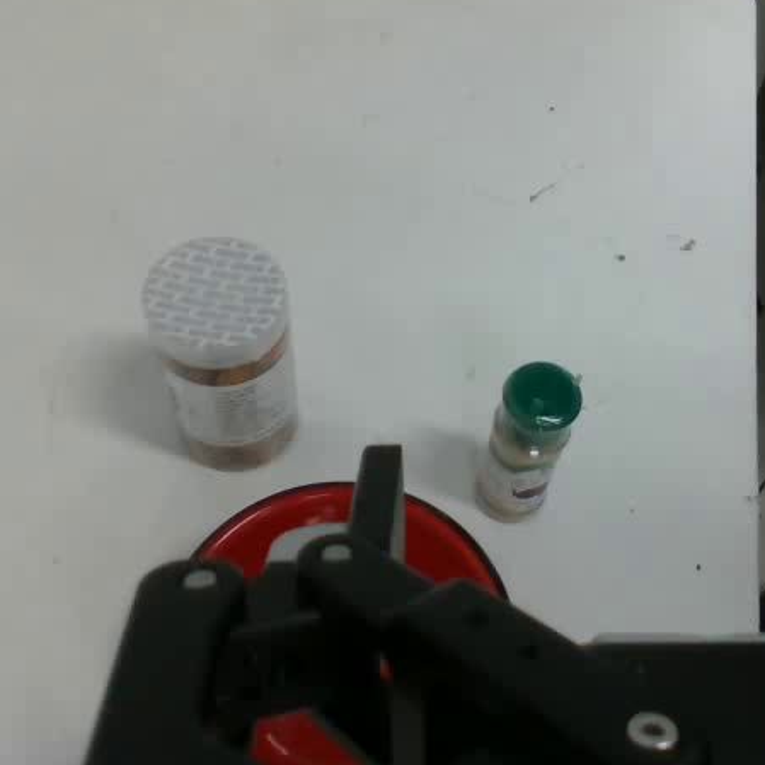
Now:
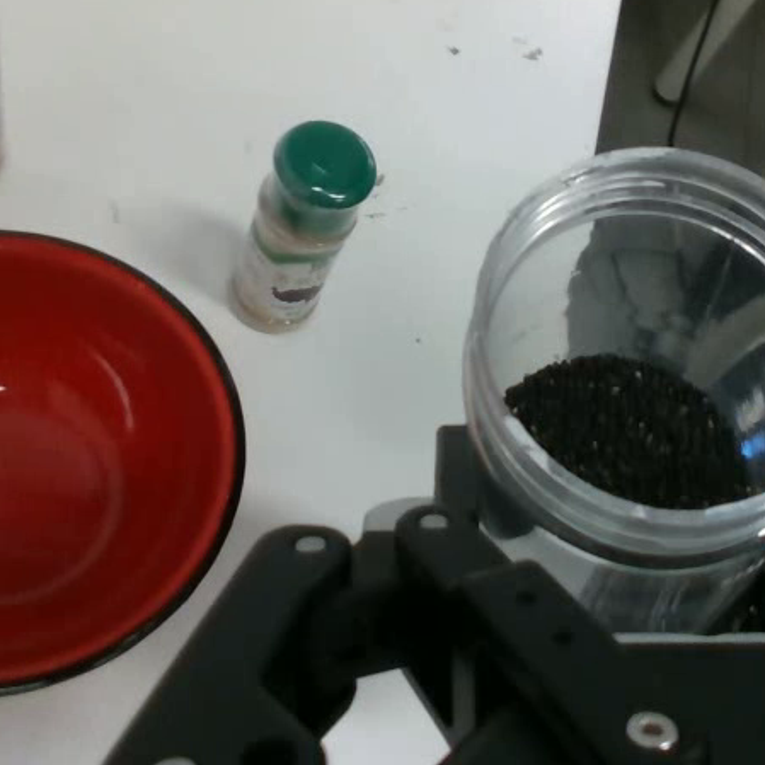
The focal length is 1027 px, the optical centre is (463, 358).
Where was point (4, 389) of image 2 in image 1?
hidden
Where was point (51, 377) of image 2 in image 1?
hidden
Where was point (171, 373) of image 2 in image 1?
[449, 573]
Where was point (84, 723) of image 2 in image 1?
out of view
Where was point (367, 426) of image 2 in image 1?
[603, 590]
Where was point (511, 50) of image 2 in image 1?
[668, 246]
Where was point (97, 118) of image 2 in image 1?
[357, 373]
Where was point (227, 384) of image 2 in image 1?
[494, 577]
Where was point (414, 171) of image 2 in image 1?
[605, 365]
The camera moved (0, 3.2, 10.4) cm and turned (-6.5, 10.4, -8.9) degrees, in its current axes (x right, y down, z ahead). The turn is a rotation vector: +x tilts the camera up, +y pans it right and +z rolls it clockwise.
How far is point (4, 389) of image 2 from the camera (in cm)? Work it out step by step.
Same point in image 1: hidden, so can't triangulate
Estimated depth ≈ 38.2 cm
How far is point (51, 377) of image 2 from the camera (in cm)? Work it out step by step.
Same point in image 1: hidden, so can't triangulate
Estimated depth ≈ 38.5 cm
